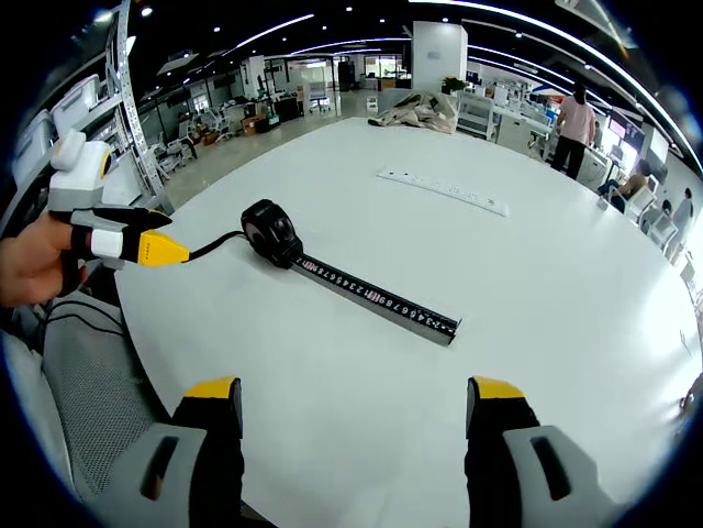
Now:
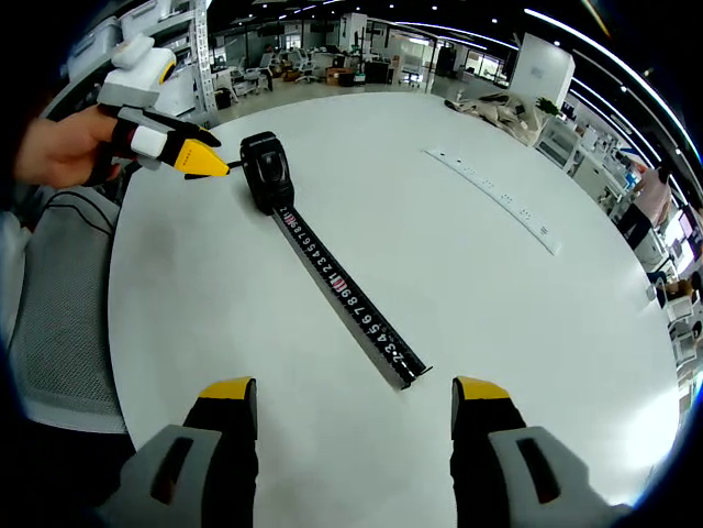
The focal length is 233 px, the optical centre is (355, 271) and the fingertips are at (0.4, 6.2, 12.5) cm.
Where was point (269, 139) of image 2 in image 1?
[269, 206]
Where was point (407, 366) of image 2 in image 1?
[446, 327]
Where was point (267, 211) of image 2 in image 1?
[286, 266]
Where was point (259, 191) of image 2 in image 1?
[273, 251]
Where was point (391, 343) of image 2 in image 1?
[428, 318]
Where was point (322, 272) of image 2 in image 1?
[357, 293]
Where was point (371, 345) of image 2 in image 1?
[418, 325]
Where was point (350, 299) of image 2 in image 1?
[387, 302]
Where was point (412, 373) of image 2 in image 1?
[451, 330]
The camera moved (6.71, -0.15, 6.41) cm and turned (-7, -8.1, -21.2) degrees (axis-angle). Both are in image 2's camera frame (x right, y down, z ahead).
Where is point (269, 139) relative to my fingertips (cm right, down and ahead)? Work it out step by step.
Match in image 1: (269, 206)
Lens distortion: too large to triangulate
Depth by eye ≈ 21.3 cm
Right of the camera ≈ -9.4 cm
Down from the camera ≈ -14.5 cm
Offset = (right, down, depth) - fingertips = (-9.4, -14.5, 21.3) - (0.4, 6.2, 12.5) = (-9.8, -20.7, 8.8) cm
Between the fingers? no
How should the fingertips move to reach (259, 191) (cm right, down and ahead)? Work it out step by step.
Match in image 1: (273, 251)
Lens distortion: too large to triangulate
Depth by eye ≈ 23.2 cm
Right of the camera ≈ -10.6 cm
Down from the camera ≈ -8.8 cm
Offset = (right, down, depth) - fingertips = (-10.6, -8.8, 23.2) - (0.4, 6.2, 12.5) = (-11.0, -15.0, 10.7) cm
Between the fingers? no
